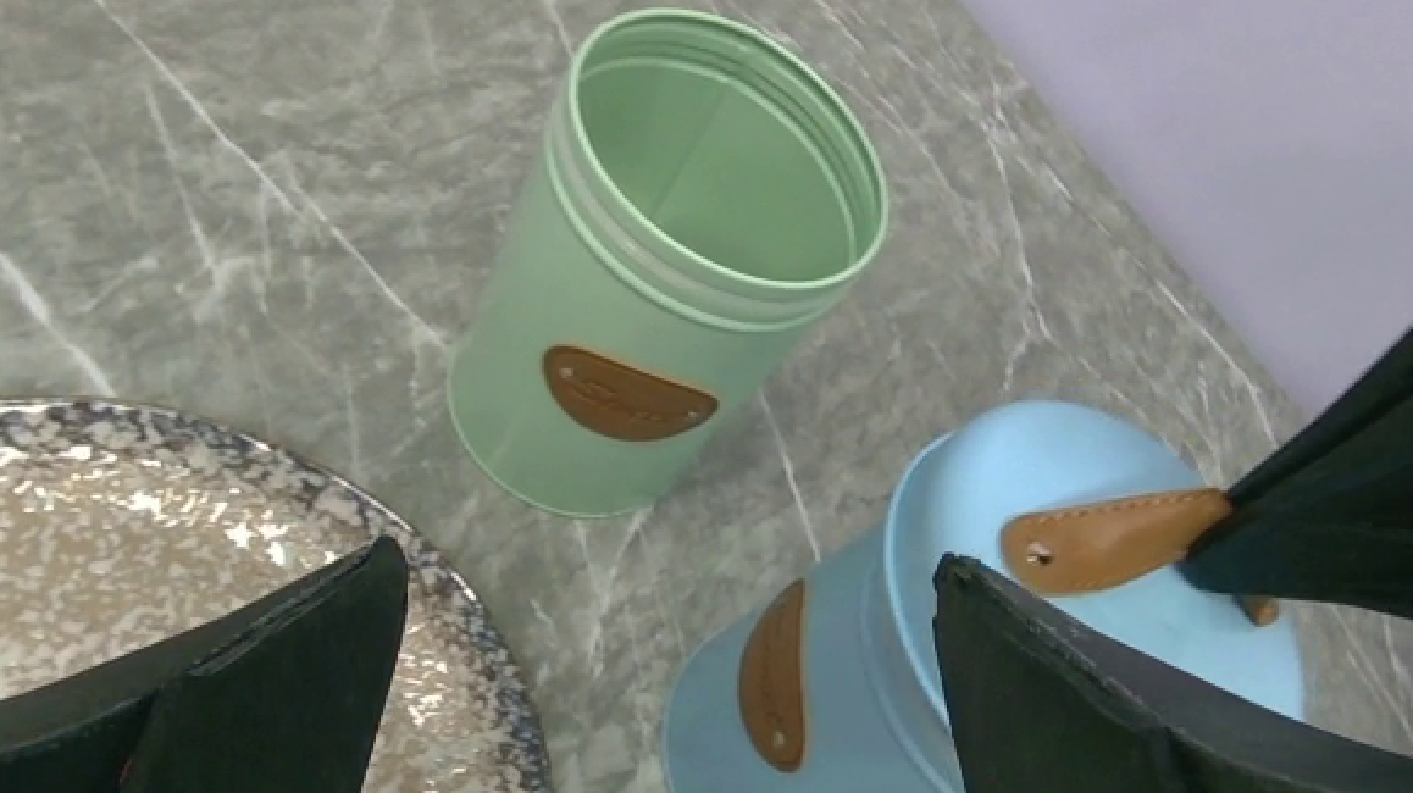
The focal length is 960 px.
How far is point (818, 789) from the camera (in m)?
0.268
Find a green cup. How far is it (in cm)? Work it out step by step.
Location: (699, 208)
Opposite edges: (582, 516), (770, 41)
Size in pixels = sqrt((770 - 582)^2 + (516 - 41)^2) = 511 px
Actual size ≈ 18.3 cm
Depth = focal length * actual size / size in pixels = 960 * 18.3 / 511 = 34.4 cm
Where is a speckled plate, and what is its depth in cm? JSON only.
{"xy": [98, 530], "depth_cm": 29.3}
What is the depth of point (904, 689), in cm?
22.4
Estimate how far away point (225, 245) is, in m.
0.365
